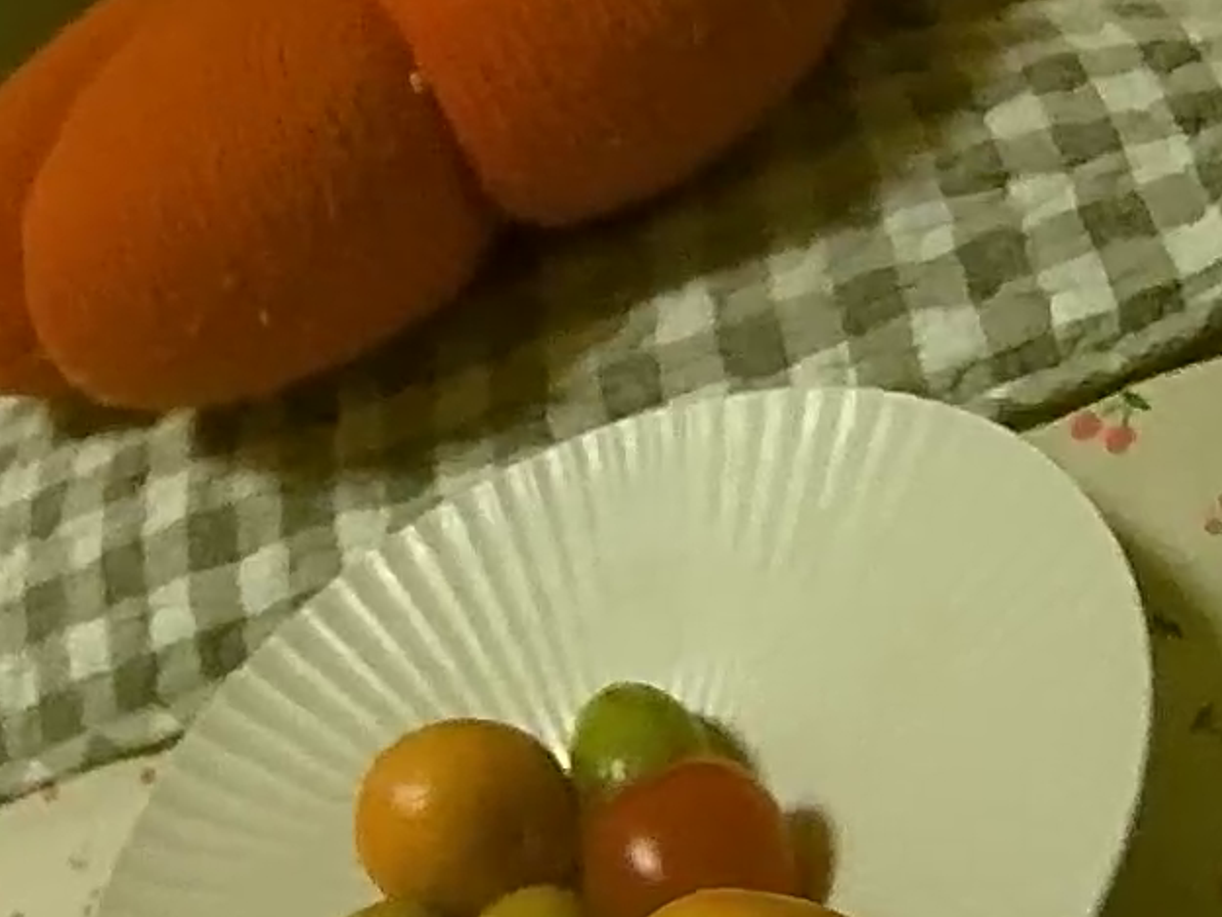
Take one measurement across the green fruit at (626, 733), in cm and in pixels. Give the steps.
Real span ~ 2.3 cm
Edge pixels: (569, 760), (683, 708)
Span in pixels = sqrt((683 - 569)**2 + (760 - 708)**2) = 125 px
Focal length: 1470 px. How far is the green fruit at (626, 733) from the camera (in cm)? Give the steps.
Distance from the camera = focal length * real span / span in pixels = 1470 * 2.3 / 125 = 27.0 cm
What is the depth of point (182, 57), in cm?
33.0
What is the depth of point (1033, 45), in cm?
37.3
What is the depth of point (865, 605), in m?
0.277
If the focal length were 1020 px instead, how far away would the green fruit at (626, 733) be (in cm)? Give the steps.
Distance from the camera = focal length * real span / span in pixels = 1020 * 2.3 / 125 = 18.8 cm
